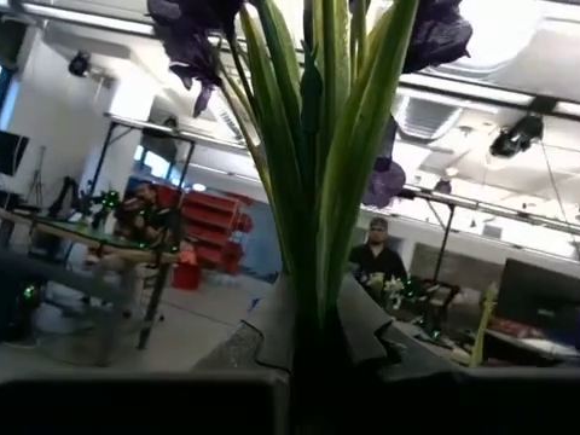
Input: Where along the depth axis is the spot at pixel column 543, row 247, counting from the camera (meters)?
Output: The range from the camera to the spot at pixel column 543, row 247 is 4.524 m.
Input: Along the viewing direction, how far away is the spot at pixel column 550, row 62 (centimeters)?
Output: The spot at pixel column 550, row 62 appears at a camera distance of 281.6 cm.
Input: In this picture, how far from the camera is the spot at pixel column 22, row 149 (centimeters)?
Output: Looking through the camera, the spot at pixel column 22, row 149 is about 317.2 cm away.
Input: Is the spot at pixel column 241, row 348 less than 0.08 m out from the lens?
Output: Yes.
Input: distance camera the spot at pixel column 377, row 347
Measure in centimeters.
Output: The z-distance from the camera to the spot at pixel column 377, row 347 is 6.6 cm.
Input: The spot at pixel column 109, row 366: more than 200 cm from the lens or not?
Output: Yes.
